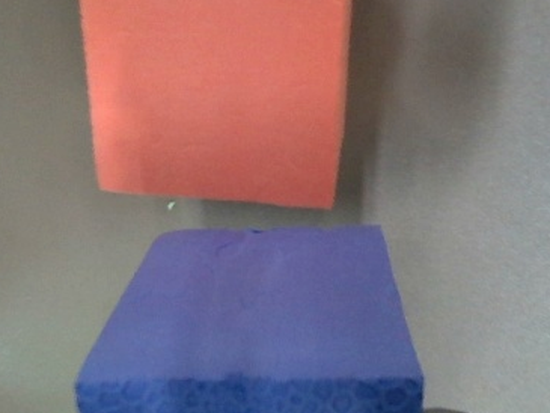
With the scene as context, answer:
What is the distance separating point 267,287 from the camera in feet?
0.411

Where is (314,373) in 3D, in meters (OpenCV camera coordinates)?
(0.007, 0.028, 0.100)

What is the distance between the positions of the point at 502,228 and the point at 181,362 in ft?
0.437

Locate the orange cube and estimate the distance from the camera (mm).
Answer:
(214, 76), 141 mm

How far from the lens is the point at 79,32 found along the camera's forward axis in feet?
0.710

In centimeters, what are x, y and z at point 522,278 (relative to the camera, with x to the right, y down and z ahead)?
(8.7, 2.5, 20.2)

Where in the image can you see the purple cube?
[250,376]

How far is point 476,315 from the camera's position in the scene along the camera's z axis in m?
0.214

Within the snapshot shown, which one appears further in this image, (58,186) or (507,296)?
(58,186)

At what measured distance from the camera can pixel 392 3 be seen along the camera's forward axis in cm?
17.6

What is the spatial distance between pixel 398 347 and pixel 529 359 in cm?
13.4

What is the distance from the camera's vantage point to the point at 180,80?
0.143 m

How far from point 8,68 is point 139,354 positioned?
171 millimetres

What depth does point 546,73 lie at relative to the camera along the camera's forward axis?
170 mm

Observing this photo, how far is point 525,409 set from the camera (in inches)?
8.86

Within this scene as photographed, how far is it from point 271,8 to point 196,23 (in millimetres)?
18

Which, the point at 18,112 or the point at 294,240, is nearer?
the point at 294,240

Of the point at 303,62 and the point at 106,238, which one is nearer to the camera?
the point at 303,62

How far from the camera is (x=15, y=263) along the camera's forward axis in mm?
278
